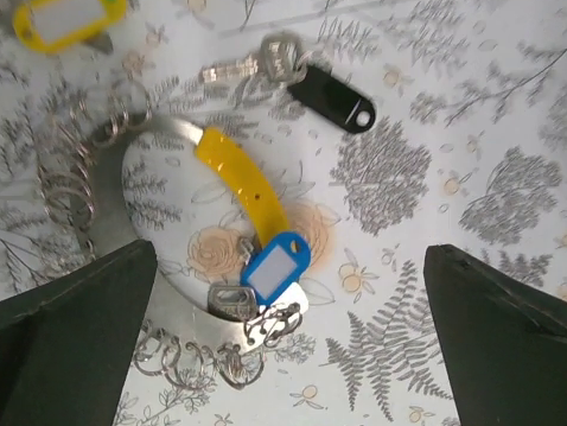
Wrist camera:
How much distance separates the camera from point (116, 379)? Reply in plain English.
It's 124 mm away.
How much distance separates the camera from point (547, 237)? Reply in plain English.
It's 287 mm away.
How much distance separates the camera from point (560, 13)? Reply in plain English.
It's 263 mm away.
